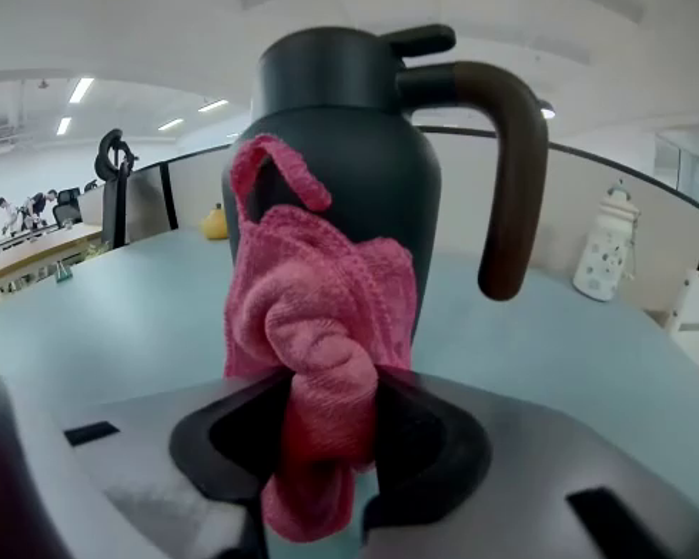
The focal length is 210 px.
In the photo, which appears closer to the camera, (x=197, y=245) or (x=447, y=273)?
(x=447, y=273)

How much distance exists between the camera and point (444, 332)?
0.22 meters

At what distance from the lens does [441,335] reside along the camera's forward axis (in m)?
0.21

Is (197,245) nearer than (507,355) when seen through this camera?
No

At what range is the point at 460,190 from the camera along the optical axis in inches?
14.55

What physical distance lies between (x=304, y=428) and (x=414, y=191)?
0.12m

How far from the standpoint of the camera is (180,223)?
634 millimetres

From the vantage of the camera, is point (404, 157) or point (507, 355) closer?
point (404, 157)

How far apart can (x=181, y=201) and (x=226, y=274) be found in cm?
53.4

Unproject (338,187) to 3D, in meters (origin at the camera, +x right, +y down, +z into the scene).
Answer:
(-0.004, -0.034, 0.076)

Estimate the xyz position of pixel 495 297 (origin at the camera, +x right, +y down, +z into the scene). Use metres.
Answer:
(0.070, 0.010, 0.094)

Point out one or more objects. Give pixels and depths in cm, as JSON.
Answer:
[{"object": "bunched pink cloth", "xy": [314, 298], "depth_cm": 9.2}, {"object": "dark kettle", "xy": [344, 141], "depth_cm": 7.2}]

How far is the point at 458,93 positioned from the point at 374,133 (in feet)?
0.15

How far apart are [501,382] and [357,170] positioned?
198mm

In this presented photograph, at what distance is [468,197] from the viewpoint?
37.1cm

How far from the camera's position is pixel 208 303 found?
243mm

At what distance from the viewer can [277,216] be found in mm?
94

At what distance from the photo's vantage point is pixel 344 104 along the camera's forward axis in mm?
74
